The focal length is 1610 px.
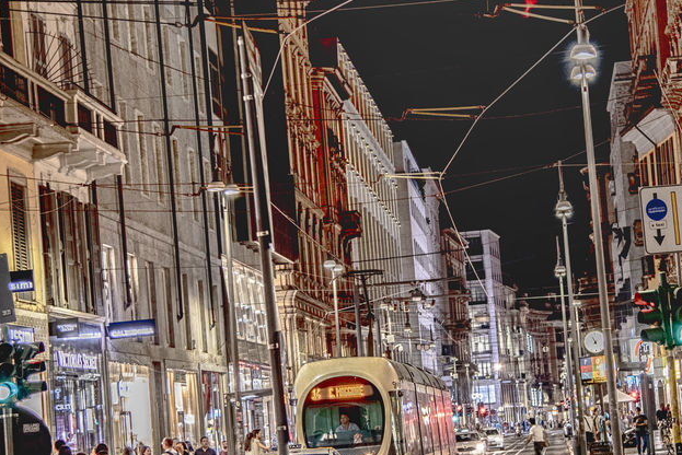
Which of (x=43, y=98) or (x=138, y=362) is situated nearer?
(x=43, y=98)

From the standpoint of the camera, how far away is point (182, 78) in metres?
52.6

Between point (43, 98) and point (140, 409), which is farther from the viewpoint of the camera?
point (140, 409)

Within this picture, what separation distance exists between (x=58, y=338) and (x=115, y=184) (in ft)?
27.3

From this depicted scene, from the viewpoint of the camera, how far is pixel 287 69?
245 ft

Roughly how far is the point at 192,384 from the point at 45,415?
1684cm

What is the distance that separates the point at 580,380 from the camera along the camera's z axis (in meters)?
52.6

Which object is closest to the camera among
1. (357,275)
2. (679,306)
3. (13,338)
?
(679,306)

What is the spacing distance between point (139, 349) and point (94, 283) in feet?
15.8

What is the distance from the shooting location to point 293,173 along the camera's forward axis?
2829 inches

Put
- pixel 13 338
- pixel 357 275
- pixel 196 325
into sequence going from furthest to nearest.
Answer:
pixel 357 275, pixel 196 325, pixel 13 338

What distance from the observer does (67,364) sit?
113ft

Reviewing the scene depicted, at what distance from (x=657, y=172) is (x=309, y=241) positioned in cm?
1687

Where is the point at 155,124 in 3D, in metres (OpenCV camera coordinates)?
(-5.36, -3.00, 47.12)

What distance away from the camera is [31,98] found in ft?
104

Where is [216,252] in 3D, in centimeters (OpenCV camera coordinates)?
(-422, 84, 5476)

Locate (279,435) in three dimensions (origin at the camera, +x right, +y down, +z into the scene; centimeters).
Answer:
(-35, 119, 923)

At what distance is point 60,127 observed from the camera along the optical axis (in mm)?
31537

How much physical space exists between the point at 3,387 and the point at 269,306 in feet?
18.9

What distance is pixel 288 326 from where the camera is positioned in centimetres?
6675

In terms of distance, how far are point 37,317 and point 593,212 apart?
11.3 metres

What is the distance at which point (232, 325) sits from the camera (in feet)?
125

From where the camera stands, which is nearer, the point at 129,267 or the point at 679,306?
the point at 679,306
